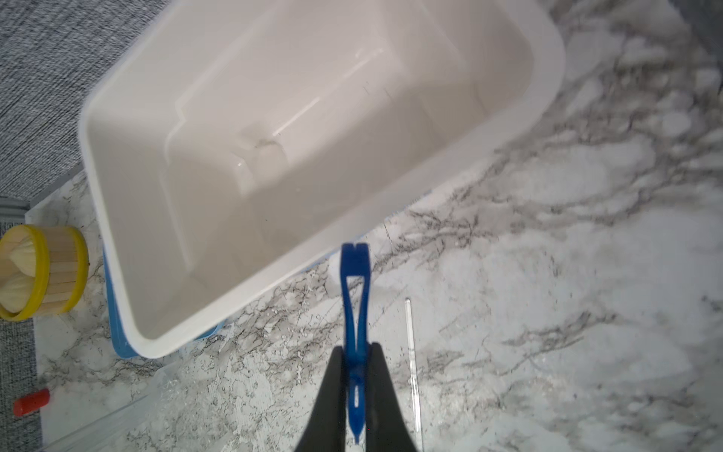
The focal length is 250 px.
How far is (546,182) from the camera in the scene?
0.26 m

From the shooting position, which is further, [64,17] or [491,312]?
[64,17]

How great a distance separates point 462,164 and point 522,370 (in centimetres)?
23.9

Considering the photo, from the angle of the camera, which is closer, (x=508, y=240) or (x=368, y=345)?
(x=368, y=345)

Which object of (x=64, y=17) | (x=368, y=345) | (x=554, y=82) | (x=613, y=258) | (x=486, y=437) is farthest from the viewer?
(x=64, y=17)

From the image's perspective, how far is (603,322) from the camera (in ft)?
0.77

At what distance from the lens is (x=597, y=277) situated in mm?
238

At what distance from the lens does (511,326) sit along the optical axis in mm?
257

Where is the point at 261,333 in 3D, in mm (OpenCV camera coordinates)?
(-124, 152, 352)

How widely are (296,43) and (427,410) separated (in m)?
0.40

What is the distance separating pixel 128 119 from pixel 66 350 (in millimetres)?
529

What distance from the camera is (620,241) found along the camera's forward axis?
9.26 inches

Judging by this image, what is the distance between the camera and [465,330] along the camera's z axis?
0.27 meters

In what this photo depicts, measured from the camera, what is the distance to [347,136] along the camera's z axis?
1.088ft

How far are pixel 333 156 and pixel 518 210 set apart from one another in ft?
0.73

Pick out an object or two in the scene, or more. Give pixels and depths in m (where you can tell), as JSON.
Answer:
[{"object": "white bin", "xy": [274, 280], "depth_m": 0.154}, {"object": "blue tweezers", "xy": [354, 313]}]

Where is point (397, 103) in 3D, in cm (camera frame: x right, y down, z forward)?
(5.8, -13.1, 31.2)

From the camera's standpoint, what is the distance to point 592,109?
0.25 metres
